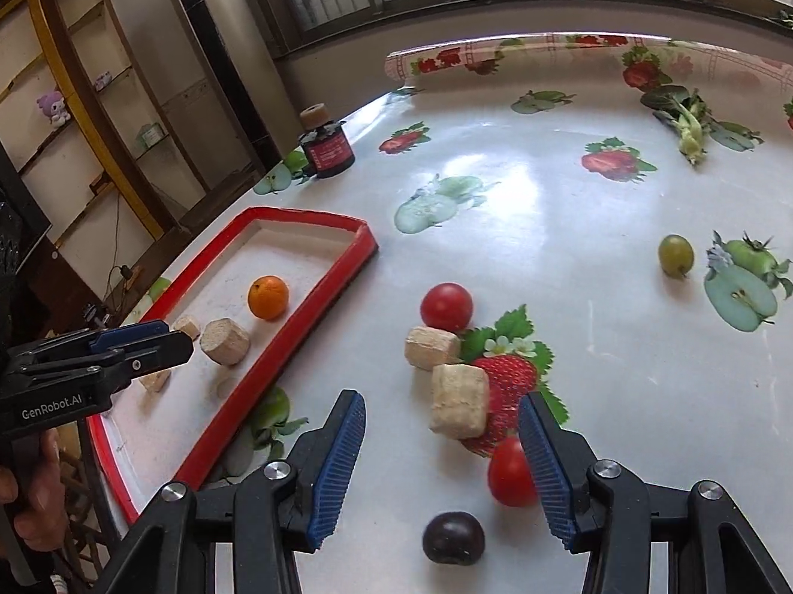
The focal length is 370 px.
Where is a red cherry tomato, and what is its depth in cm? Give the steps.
Location: (447, 303)
Endpoints: (423, 300), (472, 312)
Size in the image = √((472 − 423)² + (312 − 300)²) = 50 px
True size ≈ 3.0 cm
Distance = focal length × true size / size in the image = 370 × 3.0 / 50 = 22.2 cm
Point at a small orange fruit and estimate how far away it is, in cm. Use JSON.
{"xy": [267, 298], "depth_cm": 26.7}
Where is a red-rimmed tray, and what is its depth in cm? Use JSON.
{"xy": [174, 433], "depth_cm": 22.8}
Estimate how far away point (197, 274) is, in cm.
34.4
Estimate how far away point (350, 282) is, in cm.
28.8
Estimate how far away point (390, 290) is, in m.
0.271
